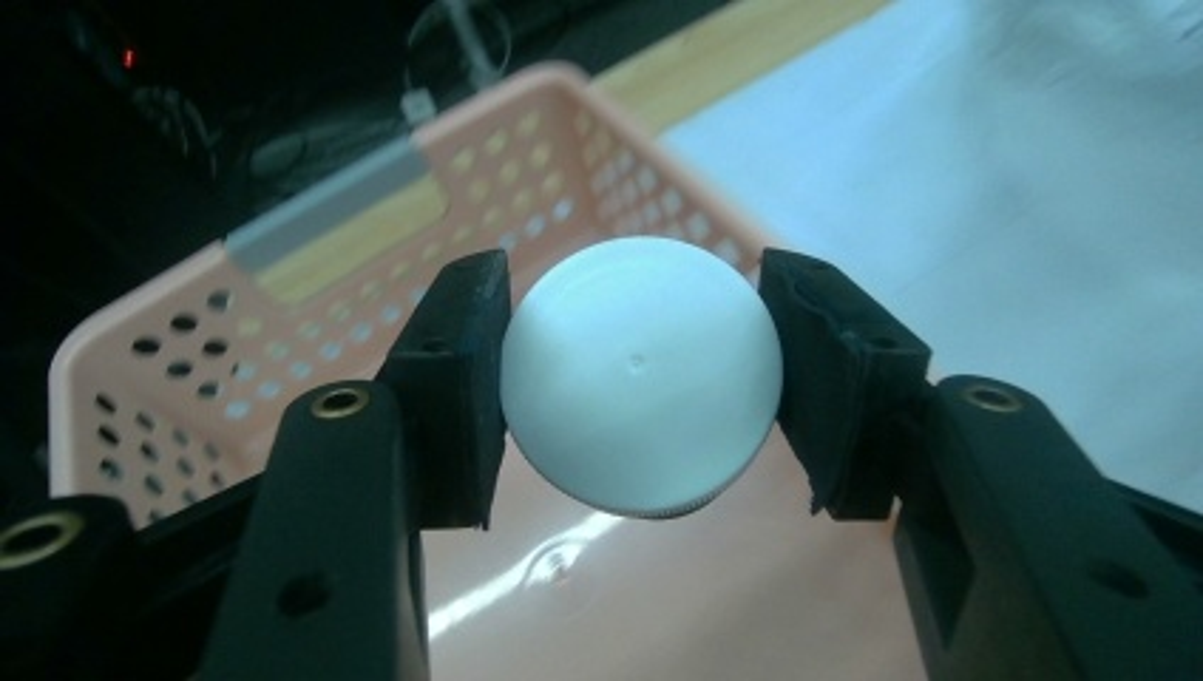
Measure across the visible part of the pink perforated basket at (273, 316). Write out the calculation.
Real size ≈ 21.5 cm
Opposite edges: (51, 415), (670, 159)
Apparent size = √((670 − 51)² + (415 − 159)²) = 670 px
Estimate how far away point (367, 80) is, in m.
1.575
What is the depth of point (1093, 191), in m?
0.252
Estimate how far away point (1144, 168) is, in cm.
25.2
